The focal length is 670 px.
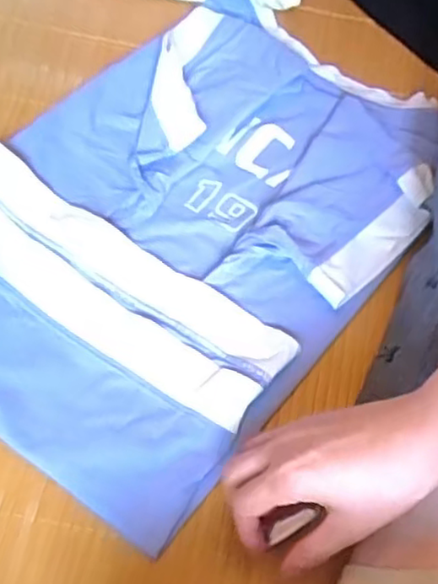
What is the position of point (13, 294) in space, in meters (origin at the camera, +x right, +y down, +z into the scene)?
(-0.152, 0.003, 0.506)

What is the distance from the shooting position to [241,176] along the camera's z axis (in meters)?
0.576

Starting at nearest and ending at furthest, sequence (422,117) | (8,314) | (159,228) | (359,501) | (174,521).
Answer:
(359,501) → (174,521) → (8,314) → (159,228) → (422,117)

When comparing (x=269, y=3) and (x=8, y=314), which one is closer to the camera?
(x=8, y=314)

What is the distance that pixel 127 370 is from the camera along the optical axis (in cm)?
48.2

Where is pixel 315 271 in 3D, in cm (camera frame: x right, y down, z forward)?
(7.4, -1.4, 51.6)

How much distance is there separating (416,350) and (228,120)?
0.858 ft

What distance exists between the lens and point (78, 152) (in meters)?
0.583

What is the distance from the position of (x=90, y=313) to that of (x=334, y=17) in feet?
1.284

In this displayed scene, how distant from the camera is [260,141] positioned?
1.946 feet

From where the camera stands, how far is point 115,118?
602mm

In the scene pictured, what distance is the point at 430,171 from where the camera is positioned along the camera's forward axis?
57.0 cm

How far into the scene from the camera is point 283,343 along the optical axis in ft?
1.613

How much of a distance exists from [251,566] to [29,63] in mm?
479

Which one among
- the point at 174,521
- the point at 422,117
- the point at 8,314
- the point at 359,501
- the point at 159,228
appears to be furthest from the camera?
the point at 422,117

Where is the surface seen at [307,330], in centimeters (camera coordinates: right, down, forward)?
(6.7, 3.0, 50.4)

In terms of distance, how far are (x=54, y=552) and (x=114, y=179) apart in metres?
0.301

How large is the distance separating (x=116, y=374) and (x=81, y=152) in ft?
0.683

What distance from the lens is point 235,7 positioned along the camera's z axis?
0.655 m

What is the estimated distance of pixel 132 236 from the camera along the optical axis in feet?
1.795

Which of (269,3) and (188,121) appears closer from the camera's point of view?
(188,121)

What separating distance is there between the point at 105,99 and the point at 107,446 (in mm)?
315

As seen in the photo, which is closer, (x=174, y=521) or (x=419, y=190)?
(x=174, y=521)
